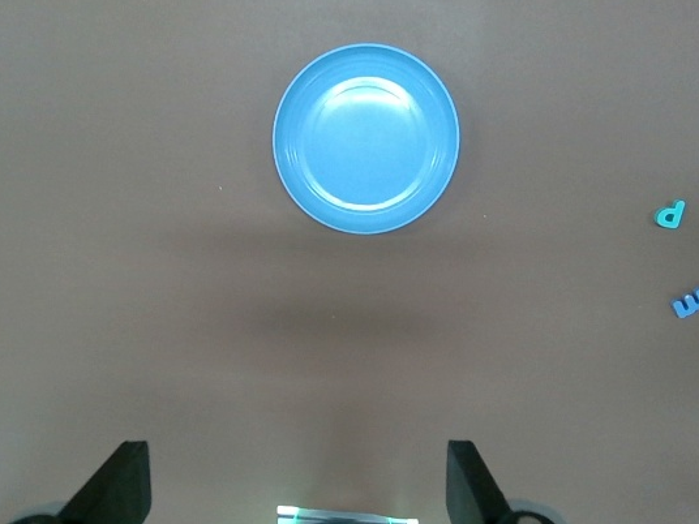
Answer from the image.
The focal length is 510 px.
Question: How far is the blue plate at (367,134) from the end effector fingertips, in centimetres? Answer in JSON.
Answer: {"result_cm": 43.8}

